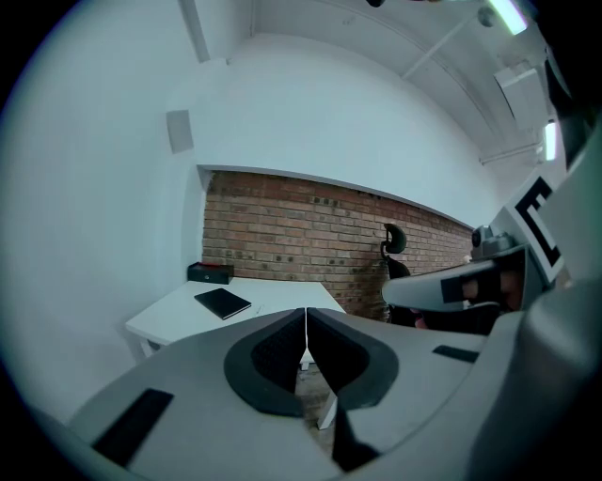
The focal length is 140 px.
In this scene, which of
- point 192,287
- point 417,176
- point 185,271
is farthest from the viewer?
point 417,176

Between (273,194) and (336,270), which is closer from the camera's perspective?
(273,194)

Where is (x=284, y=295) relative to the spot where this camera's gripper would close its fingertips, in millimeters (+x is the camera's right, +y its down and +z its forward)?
(-102, 237, 585)

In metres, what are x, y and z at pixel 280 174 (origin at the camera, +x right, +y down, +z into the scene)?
(-0.131, -0.381, 0.793)

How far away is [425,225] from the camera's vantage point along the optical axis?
1.144m

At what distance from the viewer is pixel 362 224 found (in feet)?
3.292

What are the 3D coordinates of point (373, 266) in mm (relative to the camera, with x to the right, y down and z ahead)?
(553, 217, 1036)

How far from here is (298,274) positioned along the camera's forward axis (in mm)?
926

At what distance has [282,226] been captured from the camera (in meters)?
0.897

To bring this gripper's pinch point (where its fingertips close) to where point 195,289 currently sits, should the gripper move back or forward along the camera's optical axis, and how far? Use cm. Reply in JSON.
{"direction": "forward", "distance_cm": 46.1}

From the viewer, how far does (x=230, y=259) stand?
0.840 meters

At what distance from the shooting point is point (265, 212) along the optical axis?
873mm

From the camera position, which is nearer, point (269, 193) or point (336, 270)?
point (269, 193)

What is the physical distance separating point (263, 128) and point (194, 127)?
1.279ft

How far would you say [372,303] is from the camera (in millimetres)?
1051

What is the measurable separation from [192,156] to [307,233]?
82.0 centimetres

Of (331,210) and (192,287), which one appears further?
(331,210)

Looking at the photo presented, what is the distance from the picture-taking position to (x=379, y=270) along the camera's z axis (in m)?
1.048

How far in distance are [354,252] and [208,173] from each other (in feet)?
3.700

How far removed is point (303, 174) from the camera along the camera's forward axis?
76.8 centimetres

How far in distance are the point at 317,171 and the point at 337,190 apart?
24.4cm

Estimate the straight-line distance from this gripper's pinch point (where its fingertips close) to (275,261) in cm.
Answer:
81.2

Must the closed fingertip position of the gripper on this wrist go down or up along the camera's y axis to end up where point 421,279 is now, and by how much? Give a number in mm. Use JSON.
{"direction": "up", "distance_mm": 20}

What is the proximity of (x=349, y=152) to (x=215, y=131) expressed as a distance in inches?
32.37

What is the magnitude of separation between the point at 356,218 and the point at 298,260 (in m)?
0.510

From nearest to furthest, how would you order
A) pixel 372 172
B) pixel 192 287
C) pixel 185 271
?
1. pixel 192 287
2. pixel 185 271
3. pixel 372 172

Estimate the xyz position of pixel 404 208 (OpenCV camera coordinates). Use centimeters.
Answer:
(89.1, -26.8, 107.9)
